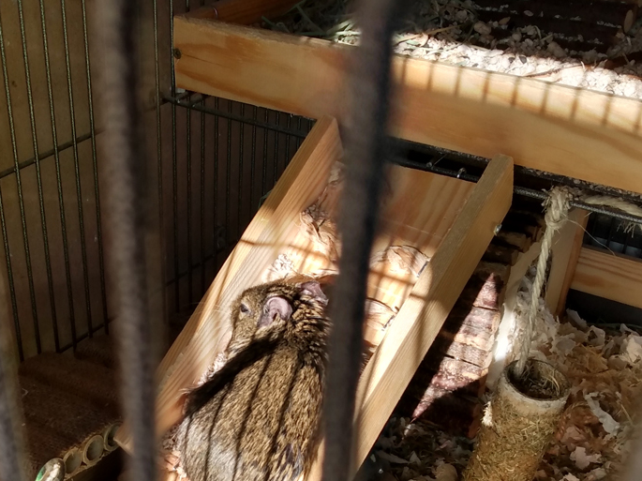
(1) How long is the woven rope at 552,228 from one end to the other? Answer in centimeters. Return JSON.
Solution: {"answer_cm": 9.5}
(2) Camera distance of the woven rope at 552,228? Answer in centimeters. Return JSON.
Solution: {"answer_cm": 61.1}
